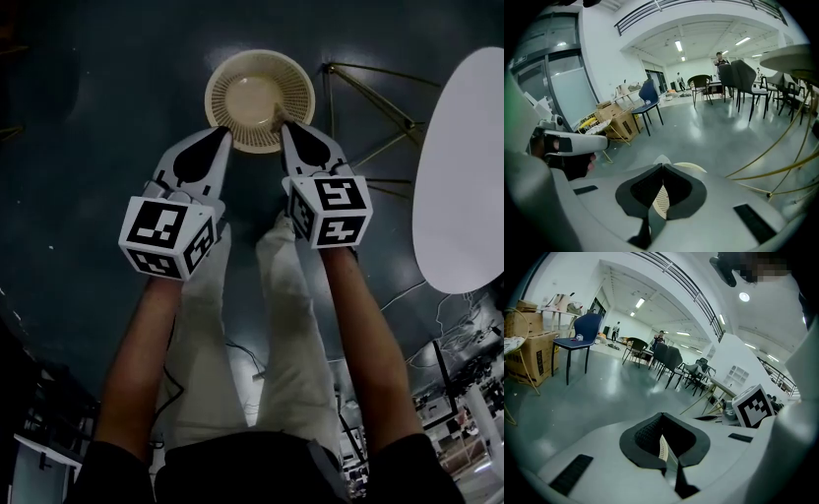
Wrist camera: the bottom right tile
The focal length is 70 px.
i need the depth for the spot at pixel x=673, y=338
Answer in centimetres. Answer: 584.6 centimetres
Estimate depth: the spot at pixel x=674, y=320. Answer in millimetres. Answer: 3892 millimetres
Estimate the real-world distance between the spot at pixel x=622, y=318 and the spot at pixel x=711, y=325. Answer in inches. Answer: 242.2 inches
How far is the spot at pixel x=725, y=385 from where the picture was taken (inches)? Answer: 130.4 inches
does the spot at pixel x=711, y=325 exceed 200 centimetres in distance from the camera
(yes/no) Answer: yes
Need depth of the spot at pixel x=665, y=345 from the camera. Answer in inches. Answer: 68.4 inches
